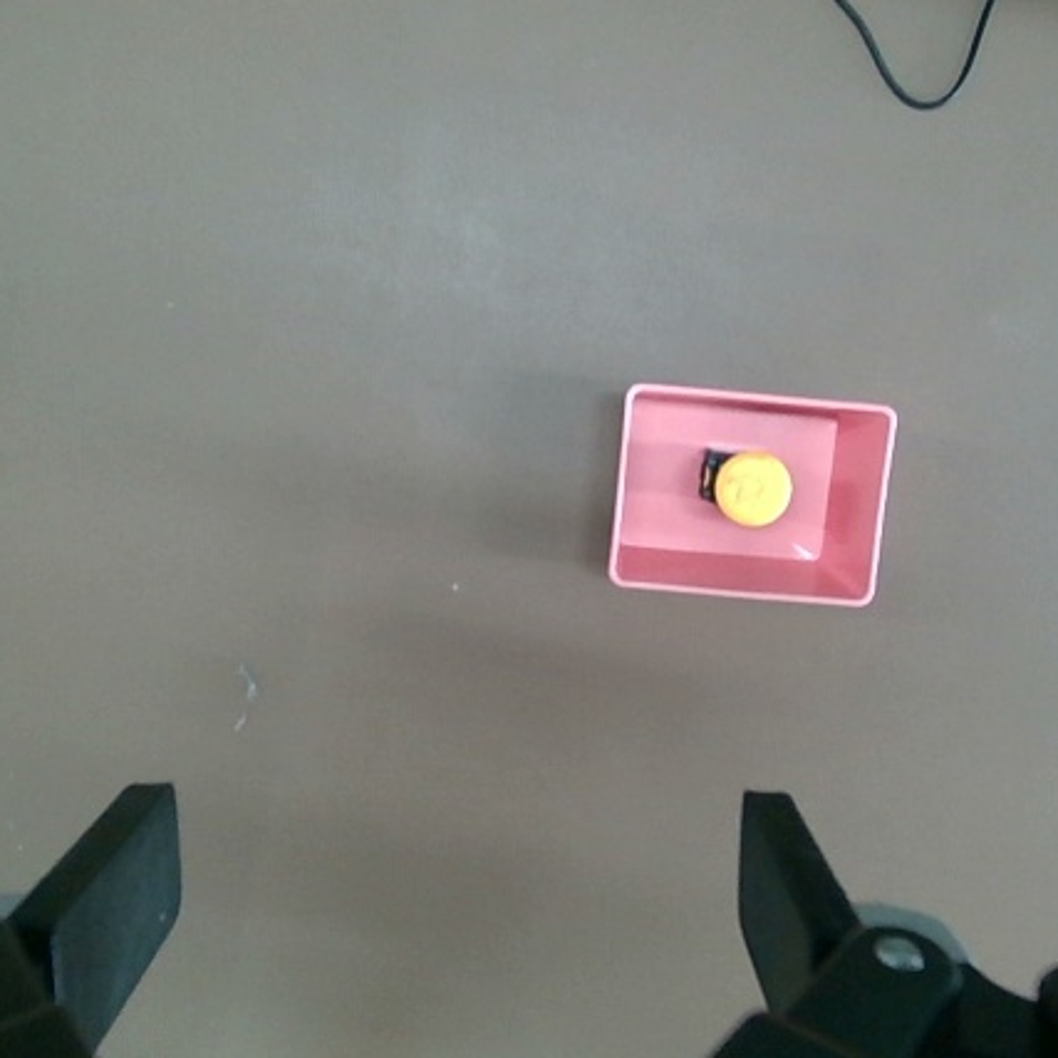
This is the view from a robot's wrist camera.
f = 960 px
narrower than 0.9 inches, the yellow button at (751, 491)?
no
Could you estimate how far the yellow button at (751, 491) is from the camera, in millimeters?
Roughly 500 millimeters from the viewpoint.
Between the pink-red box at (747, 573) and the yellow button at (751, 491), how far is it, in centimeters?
7.3 centimeters or so.
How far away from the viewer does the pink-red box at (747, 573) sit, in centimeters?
It's 55.4 centimeters away.
